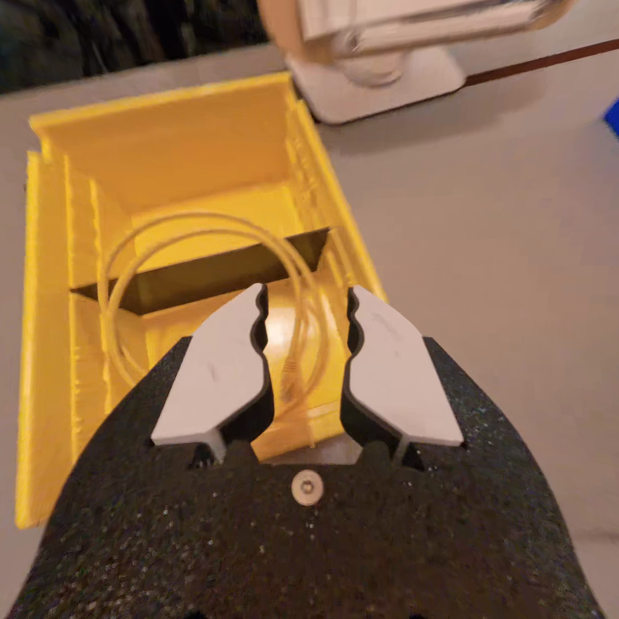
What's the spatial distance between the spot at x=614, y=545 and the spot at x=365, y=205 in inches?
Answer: 14.8 inches.
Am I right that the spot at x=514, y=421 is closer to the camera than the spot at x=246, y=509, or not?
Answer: No.
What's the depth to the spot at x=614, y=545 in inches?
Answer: 8.3 inches.
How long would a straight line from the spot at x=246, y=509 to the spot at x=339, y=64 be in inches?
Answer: 20.0 inches.
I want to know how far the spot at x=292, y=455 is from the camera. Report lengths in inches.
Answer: 8.9 inches.
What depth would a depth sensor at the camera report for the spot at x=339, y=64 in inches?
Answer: 14.6 inches.
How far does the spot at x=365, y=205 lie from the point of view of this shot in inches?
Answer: 12.2 inches.
